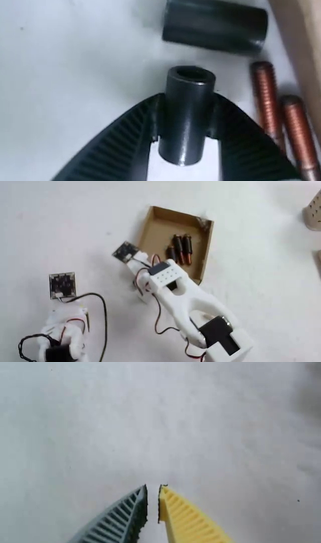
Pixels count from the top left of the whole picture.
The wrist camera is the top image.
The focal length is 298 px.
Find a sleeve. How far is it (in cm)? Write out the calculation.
Position in the image: (186, 119)
Edge pixels: (177, 164), (195, 66)
Apparent size = √((195 − 177)² + (164 − 66)²) = 100 px
Actual size ≈ 4.1 cm
Distance from the camera = focal length × actual size ÷ apparent size = 298 × 4.1 ÷ 100 = 12.2 cm
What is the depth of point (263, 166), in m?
0.089
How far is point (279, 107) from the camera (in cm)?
13.8
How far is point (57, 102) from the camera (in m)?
0.135
